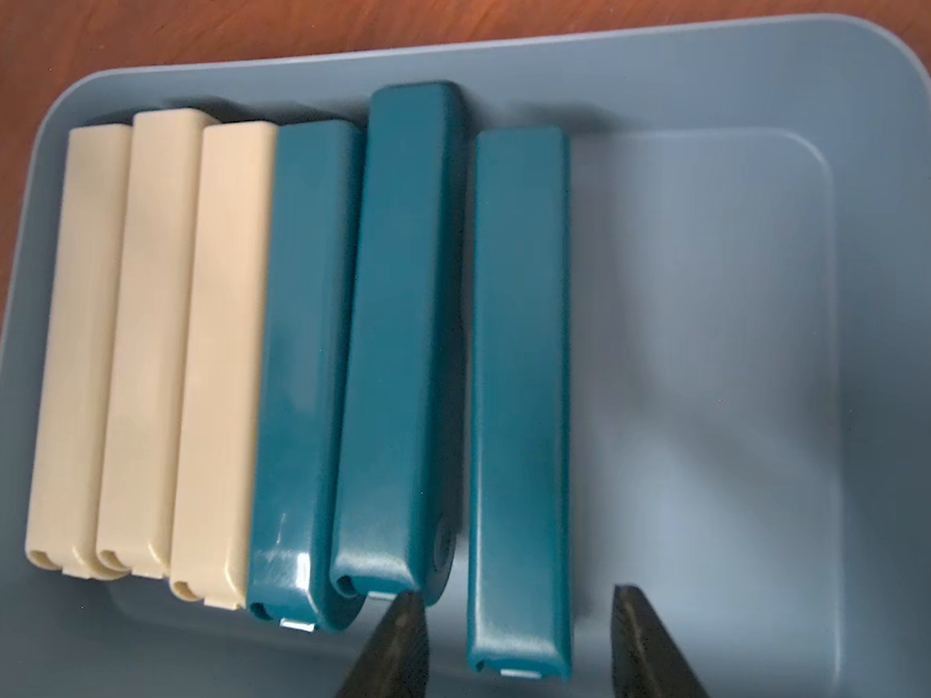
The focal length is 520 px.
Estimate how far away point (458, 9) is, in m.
0.20
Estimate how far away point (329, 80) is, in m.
0.17
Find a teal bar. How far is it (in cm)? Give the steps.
Location: (520, 621)
Edge pixels: (472, 401), (569, 403)
Size in pixels = √((569 - 472)² + (403 - 401)²) = 97 px
True size ≈ 2.7 cm
Depth = focal length × true size / size in pixels = 520 × 2.7 / 97 = 14.5 cm
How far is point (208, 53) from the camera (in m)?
0.22
